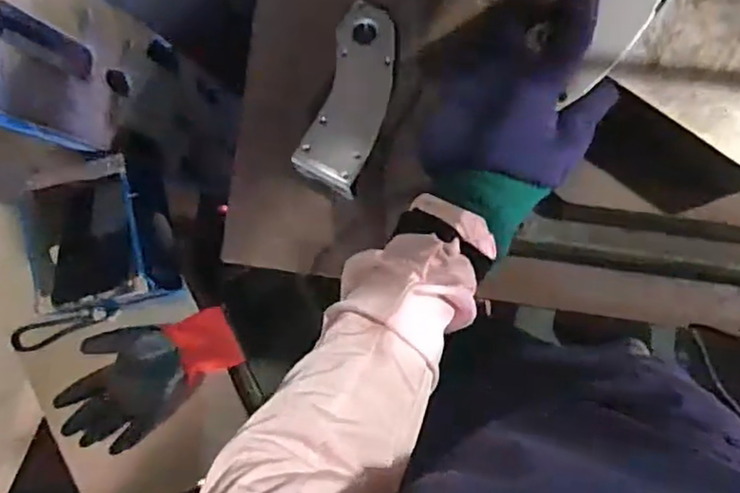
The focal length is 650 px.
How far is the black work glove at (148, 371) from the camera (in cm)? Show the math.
Edges: (61, 433), (222, 308)
Actual size ≈ 23.1 cm
Size in the image = √((222 − 61)² + (433 − 308)²) = 204 px
Distance from the camera = focal length × actual size / size in the image = 650 × 23.1 / 204 = 73.6 cm
